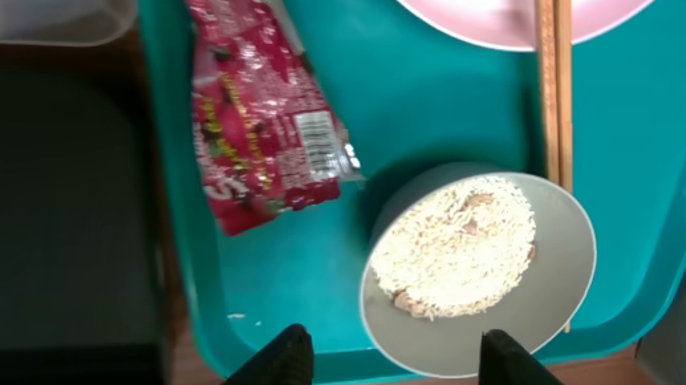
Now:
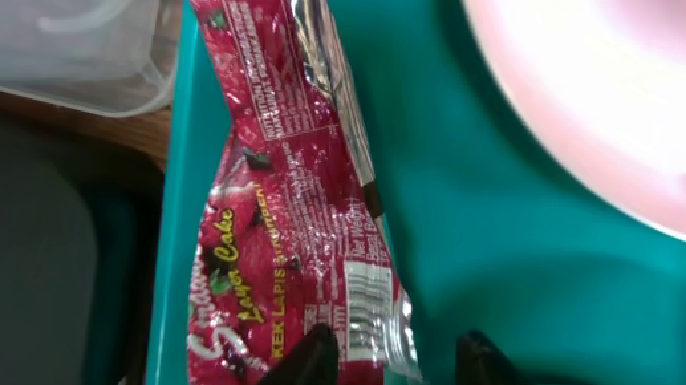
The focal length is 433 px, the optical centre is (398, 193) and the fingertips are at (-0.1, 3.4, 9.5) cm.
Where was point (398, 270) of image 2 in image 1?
[333, 109]
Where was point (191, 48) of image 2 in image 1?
out of view
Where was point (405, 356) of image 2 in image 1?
[350, 167]
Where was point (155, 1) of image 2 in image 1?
out of view
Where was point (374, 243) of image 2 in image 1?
[313, 96]
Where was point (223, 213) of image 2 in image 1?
[205, 97]
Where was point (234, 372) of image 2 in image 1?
[243, 205]
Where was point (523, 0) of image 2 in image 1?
out of view
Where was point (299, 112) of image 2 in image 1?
[245, 12]
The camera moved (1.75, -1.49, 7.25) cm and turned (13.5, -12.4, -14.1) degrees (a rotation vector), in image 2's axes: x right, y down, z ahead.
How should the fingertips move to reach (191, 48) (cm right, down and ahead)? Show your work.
In image 1: out of view, so can't triangulate
Depth by eye ≈ 12.0 cm
Right of the camera = (x − centre x) × depth / focal length = (191 − 398) × 12.0 / 433 = -5.7 cm
Down from the camera = (y − centre y) × depth / focal length = (48 − 193) × 12.0 / 433 = -4.0 cm
Offset = (right, down, depth) − fingertips = (-5.7, -4.0, 12.0) − (-0.1, 3.4, 9.5) = (-5.6, -7.4, 2.5) cm
Between the fingers? no
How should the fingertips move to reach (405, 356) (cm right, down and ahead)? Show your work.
In image 1: (350, 167)
Lens distortion: small
Without the rotation = (350, 167) rotated by (-13.5, 12.4, 14.1) degrees = (439, 270)
Parallax in y = 270 − 356 = -86 px
Pixels from centre = 270 − 193 = 77 px
Depth = (focal length × move down − pixels from centre × move ahead) / parallax = (433 × (-1.49) − 77 × 7.25) / (-86) = (-645.17 − 558.25) / (-86) = -1203.42 / (-86) = 14.0 cm
Right of the camera = (x − centre x) × depth / focal length = (405 − 398) × 14.0 / 433 = 0.2 cm
Down from the camera = (y − centre y) × depth / focal length = (356 − 193) × 14.0 / 433 = 5.3 cm
Offset = (right, down, depth) − fingertips = (0.2, 5.3, 14.0) − (-0.1, 3.4, 9.5) = (0.3, 1.9, 4.5) cm
Between the fingers? no
